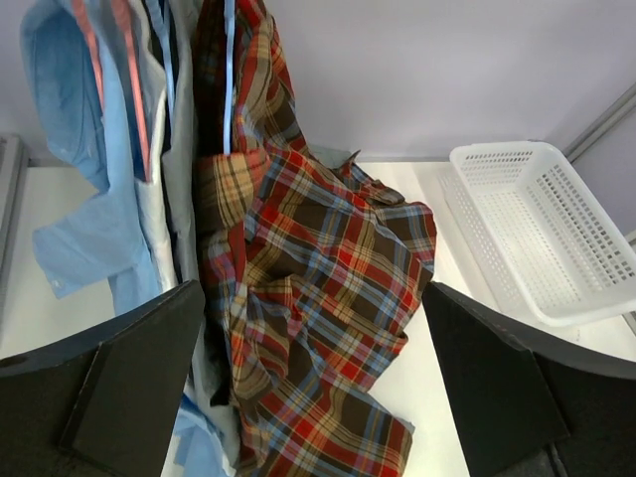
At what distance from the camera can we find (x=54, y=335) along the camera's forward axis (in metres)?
0.496

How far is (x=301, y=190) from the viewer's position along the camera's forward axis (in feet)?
1.745

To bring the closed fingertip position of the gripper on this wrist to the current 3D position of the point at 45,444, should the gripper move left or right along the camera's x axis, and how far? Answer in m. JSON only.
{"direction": "left", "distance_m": 0.045}

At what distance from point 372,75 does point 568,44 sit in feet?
1.123

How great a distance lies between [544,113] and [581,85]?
0.077 meters

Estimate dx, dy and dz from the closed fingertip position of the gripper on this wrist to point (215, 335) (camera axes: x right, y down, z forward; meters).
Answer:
(-0.067, 0.042, 0.105)

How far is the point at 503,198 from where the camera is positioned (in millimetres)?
800

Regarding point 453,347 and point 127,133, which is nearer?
point 453,347

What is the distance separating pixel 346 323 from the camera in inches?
20.15

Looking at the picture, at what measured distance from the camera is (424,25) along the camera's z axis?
56.3cm

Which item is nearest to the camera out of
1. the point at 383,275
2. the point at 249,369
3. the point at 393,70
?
the point at 249,369

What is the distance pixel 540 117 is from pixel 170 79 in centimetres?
81.7

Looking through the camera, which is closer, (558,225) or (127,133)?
(127,133)

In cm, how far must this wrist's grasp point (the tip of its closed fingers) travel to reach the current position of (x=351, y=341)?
38.2

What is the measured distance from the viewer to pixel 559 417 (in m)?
0.068

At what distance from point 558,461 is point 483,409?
0.092 feet

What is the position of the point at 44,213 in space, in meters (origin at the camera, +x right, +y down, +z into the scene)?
(-0.415, -0.044, 0.578)

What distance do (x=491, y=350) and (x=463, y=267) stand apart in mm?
636

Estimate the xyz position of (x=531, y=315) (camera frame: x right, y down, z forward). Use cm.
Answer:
(30.9, 10.7, 56.1)

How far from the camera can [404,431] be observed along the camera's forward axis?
50.8 cm

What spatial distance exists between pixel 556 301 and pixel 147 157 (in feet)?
2.373

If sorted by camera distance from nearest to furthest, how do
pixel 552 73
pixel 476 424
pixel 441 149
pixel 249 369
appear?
1. pixel 476 424
2. pixel 249 369
3. pixel 552 73
4. pixel 441 149

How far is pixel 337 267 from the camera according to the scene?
1.686ft

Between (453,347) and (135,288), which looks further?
(135,288)

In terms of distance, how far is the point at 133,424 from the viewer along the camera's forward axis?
0.306 ft

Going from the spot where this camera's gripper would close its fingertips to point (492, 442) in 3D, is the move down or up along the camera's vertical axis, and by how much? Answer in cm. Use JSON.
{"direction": "down", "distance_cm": 3.0}

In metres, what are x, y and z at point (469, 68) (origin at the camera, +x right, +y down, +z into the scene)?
(0.254, -0.294, 0.650)
